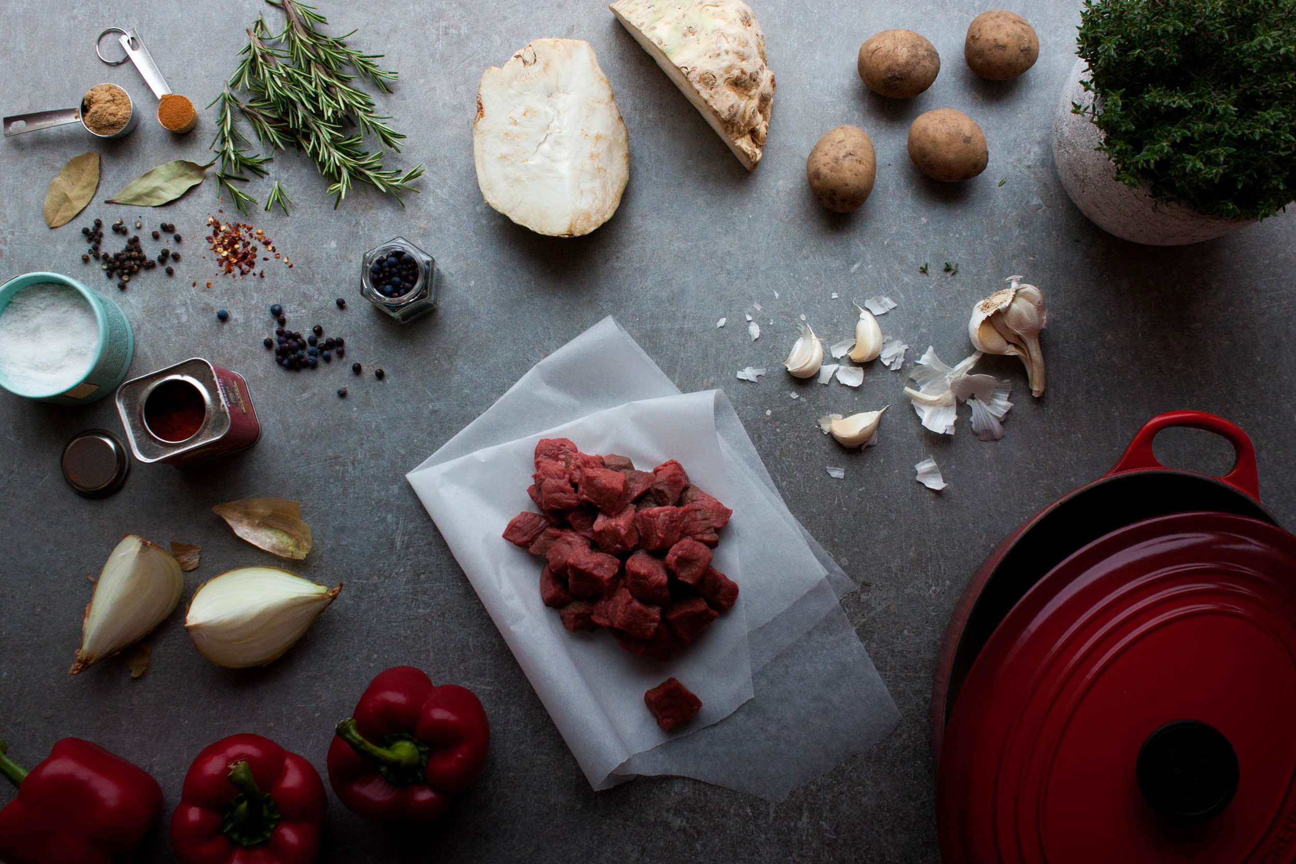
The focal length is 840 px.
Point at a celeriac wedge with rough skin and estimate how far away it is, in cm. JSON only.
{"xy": [551, 140], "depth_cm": 48.3}
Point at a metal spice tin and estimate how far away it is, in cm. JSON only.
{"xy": [211, 423], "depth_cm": 44.7}
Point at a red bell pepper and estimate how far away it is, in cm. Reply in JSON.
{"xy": [407, 748], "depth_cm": 42.7}
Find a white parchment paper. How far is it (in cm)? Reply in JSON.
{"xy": [731, 653], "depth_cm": 47.6}
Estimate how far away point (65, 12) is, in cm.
51.8
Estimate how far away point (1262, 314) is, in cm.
50.2
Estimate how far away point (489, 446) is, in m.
0.497
